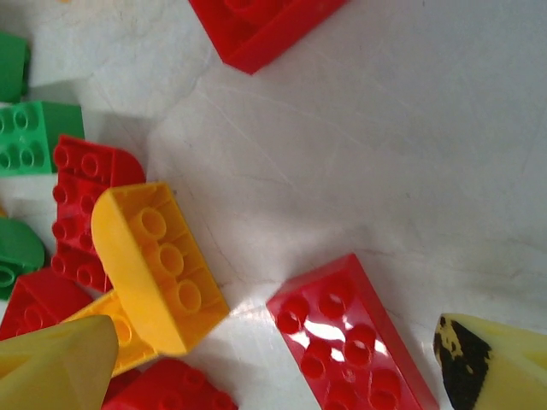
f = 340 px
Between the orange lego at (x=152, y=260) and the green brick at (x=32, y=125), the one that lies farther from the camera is the green brick.
